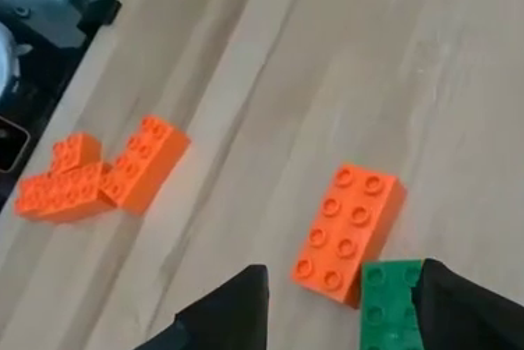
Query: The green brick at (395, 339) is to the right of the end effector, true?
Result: Yes.
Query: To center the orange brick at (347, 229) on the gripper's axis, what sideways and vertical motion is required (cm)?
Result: 1.2 cm to the right, then 2.9 cm down.
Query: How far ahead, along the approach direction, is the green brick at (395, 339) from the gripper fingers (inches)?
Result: Roughly 2.2 in.
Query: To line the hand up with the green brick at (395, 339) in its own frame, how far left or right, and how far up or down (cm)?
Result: 2.8 cm to the right, then 5.9 cm down.
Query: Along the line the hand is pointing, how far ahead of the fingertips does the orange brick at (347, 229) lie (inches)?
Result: Roughly 3.9 in.
